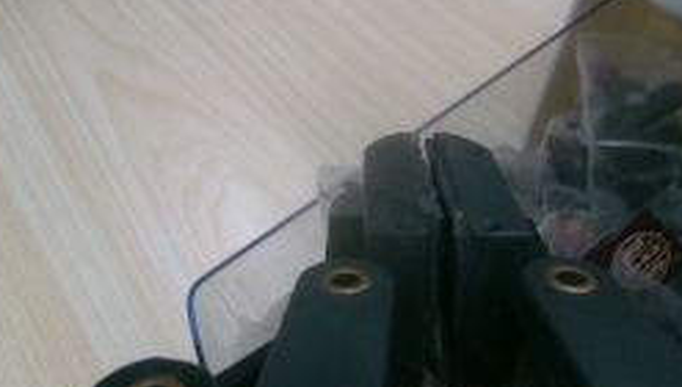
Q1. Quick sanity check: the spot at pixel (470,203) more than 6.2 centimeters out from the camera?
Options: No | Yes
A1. Yes

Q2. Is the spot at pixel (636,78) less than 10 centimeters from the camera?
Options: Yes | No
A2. No

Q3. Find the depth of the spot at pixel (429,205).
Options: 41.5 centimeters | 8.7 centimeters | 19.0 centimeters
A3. 8.7 centimeters

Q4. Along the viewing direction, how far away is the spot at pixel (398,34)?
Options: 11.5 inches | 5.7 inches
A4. 11.5 inches

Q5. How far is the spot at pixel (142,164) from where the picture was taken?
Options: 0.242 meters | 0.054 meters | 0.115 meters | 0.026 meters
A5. 0.242 meters

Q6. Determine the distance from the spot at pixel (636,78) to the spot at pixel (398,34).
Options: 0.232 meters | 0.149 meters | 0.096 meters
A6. 0.149 meters

